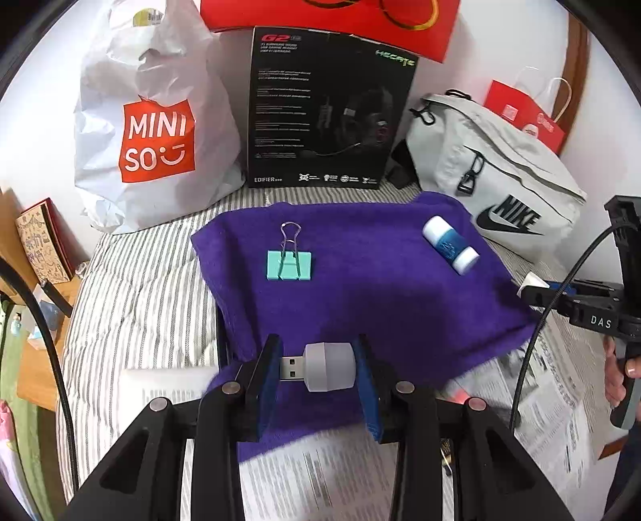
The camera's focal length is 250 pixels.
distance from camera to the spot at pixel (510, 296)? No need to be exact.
approx. 24 centimetres
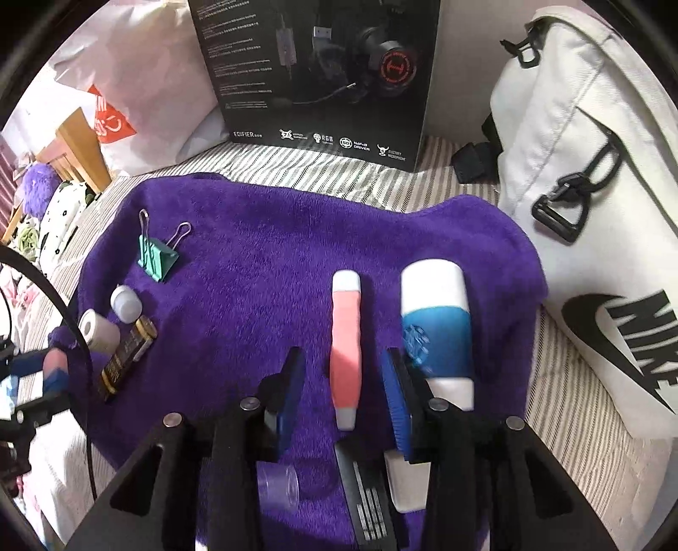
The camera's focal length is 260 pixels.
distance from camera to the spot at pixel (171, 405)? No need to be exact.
approx. 13 centimetres
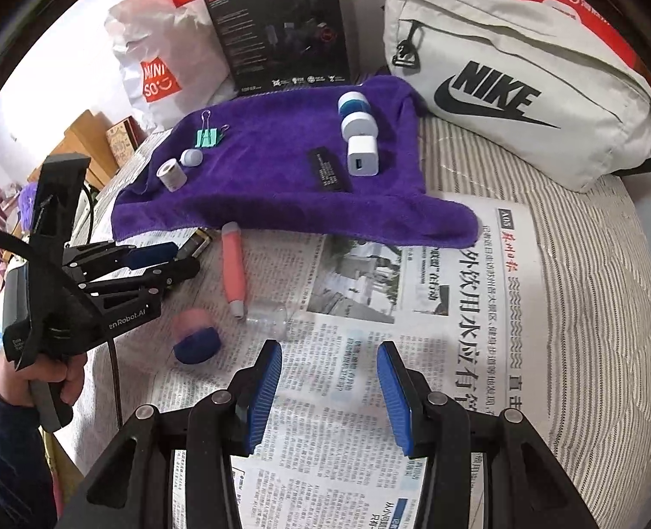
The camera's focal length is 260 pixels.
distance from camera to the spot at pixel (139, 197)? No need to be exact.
approx. 27 centimetres
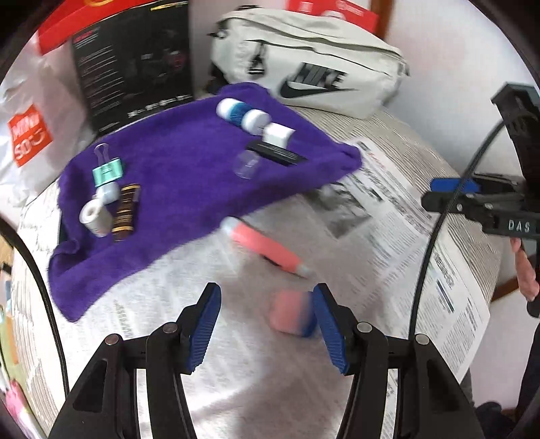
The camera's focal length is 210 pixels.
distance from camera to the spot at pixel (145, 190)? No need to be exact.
approx. 20 centimetres
